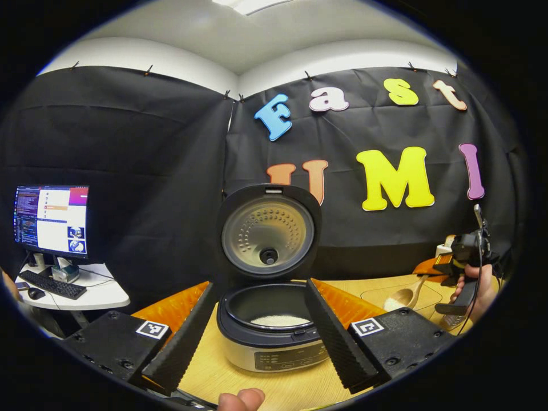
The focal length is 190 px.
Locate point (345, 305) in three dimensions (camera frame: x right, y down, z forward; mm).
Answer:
(47, 72, 94)

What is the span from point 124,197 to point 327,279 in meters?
1.009

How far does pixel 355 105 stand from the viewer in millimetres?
700

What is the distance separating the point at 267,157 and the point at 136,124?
2.393ft

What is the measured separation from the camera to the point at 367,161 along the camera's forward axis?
67.6 centimetres

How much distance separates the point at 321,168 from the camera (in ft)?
2.623

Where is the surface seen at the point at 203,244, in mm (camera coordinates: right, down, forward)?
(-365, 232, 874)

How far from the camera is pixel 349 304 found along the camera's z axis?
9.3cm

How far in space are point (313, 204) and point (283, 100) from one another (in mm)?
902

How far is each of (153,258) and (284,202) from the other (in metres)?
0.747

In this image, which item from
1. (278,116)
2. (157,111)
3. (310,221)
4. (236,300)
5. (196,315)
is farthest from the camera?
(278,116)

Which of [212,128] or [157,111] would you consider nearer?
[157,111]

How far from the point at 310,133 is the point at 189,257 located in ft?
3.072

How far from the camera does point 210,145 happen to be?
956 millimetres

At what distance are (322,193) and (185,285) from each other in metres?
0.858

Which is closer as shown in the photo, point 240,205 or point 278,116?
point 240,205

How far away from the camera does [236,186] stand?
95.8 centimetres

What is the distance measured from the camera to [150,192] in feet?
2.345

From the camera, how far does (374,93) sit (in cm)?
63.7

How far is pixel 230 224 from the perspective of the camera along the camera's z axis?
0.322m

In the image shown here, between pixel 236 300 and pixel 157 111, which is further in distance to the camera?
pixel 157 111

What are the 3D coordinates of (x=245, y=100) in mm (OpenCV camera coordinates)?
(-189, -847, 1073)

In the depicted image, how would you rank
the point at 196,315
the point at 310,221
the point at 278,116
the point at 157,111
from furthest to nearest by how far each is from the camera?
1. the point at 278,116
2. the point at 157,111
3. the point at 310,221
4. the point at 196,315
